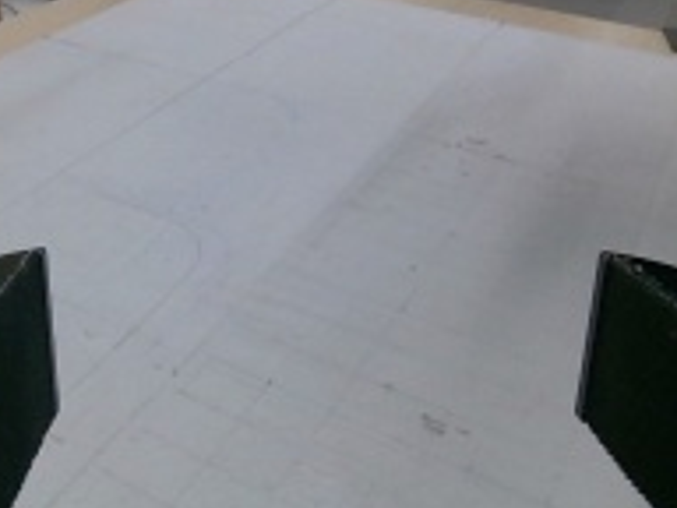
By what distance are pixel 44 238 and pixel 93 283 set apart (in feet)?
0.132

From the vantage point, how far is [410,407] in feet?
0.857

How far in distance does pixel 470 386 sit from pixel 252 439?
80 millimetres

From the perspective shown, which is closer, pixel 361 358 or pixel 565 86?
pixel 361 358

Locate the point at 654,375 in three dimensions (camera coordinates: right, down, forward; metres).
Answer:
(0.035, 0.014, 0.092)

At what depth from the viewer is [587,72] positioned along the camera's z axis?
0.507m

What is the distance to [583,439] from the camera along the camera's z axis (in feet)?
0.847

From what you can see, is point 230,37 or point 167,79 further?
point 230,37

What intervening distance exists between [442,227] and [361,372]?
0.334 ft

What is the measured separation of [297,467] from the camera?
23.6 cm

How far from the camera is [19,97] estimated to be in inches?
16.67

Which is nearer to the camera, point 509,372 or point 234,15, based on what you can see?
point 509,372

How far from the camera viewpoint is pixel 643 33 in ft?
1.985

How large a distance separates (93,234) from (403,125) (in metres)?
0.186

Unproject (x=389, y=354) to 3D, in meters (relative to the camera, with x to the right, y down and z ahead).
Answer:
(0.017, 0.036, 0.281)

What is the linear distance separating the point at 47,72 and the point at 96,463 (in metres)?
0.303

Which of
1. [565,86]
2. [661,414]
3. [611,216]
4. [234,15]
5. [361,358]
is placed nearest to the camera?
[661,414]

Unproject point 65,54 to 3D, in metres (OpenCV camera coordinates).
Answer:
(-0.176, -0.129, 0.476)

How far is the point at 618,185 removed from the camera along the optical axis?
1.292ft

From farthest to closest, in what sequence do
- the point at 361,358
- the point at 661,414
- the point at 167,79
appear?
the point at 167,79, the point at 361,358, the point at 661,414

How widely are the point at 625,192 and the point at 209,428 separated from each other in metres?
0.245

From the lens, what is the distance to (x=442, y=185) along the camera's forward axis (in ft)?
1.247

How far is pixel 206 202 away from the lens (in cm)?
35.0
